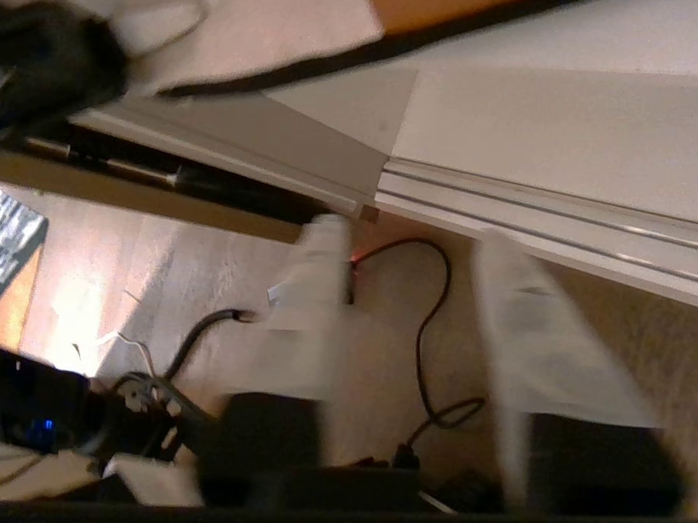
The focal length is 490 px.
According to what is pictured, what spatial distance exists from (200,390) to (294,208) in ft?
2.17

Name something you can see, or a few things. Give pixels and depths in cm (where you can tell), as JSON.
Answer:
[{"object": "wardrobe track", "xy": [597, 229], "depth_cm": 68.8}, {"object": "black cable", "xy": [428, 321]}]

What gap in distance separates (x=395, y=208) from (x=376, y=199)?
4.9 centimetres

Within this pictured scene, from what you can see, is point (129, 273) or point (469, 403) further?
point (129, 273)

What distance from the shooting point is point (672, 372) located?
65.3 centimetres

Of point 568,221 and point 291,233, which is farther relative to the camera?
point 291,233

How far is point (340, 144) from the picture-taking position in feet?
2.85

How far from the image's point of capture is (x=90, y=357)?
1.87 metres

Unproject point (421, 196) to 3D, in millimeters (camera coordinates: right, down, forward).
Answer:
(133, -121, 896)

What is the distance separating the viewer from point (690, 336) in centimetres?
64.6

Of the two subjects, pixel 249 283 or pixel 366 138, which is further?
pixel 249 283

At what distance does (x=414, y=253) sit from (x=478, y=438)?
0.36 meters

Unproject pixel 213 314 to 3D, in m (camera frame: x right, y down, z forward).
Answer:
(-0.388, 0.151, 1.411)

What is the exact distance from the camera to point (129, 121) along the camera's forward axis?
24.80 inches

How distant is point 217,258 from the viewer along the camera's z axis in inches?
57.24

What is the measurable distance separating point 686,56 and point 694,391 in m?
0.56

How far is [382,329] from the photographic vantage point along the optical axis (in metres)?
0.99

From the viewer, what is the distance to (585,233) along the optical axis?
2.291 feet
